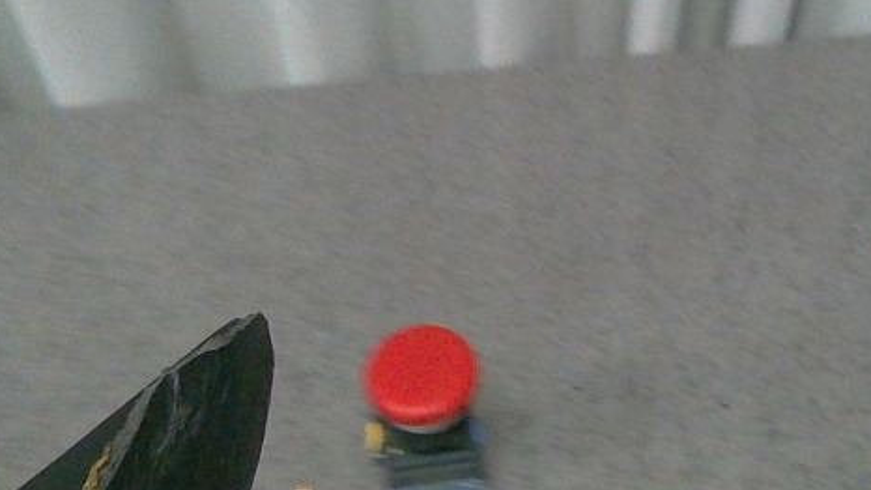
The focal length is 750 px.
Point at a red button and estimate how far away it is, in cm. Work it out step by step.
Pixel: (421, 371)
Endpoints: (365, 378), (477, 378)
Size in pixels = 477 − 365 = 112 px
Actual size ≈ 3.6 cm
Distance from the camera = focal length × actual size / size in pixels = 750 × 3.6 / 112 = 24.1 cm
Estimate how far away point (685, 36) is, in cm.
57.5
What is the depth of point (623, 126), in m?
0.492
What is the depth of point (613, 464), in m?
0.298
